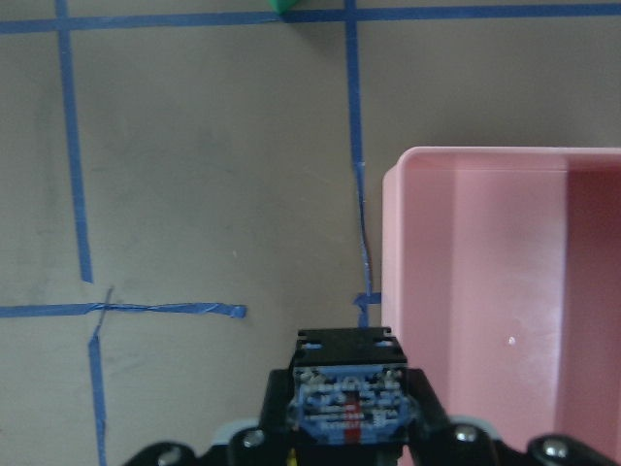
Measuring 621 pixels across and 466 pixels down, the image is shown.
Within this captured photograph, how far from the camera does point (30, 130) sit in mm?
372

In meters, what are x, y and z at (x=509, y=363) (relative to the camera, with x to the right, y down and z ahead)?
(0.177, 0.115, 0.401)

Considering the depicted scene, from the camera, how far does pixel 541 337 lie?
400 mm

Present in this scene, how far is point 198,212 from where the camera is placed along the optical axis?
0.383 metres

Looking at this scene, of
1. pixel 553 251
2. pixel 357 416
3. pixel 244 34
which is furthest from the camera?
pixel 553 251

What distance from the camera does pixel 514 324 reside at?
1.305 ft

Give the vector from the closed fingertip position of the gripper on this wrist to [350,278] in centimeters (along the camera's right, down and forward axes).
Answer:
(2.2, -2.0, 23.2)

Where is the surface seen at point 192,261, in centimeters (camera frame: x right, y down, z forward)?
(-10.3, 2.3, 38.8)

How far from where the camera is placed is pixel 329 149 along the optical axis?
0.380 meters

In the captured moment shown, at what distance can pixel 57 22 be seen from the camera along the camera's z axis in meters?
0.364

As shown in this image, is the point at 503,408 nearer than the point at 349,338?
No

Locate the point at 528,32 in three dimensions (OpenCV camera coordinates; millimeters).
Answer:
(180, -168, 374)

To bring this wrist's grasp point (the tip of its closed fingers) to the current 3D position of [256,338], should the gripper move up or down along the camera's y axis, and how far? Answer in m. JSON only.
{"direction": "down", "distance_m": 0.033}

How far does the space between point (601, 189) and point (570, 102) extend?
80mm

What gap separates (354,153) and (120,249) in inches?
8.48

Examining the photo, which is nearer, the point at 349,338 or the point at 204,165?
the point at 349,338

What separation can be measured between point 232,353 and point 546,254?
0.946 ft

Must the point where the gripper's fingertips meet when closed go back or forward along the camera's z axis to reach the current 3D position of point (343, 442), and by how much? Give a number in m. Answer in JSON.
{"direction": "back", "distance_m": 0.025}

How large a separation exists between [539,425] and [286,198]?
0.308 metres

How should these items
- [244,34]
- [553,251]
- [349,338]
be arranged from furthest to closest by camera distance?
[553,251]
[244,34]
[349,338]

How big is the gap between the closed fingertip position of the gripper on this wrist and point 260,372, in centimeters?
25.4

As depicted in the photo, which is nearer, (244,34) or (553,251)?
(244,34)

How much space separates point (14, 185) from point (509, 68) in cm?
42.8

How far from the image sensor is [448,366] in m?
0.400

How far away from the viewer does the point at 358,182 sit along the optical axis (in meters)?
0.383

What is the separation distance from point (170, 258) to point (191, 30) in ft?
0.622

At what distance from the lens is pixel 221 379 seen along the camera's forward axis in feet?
1.311
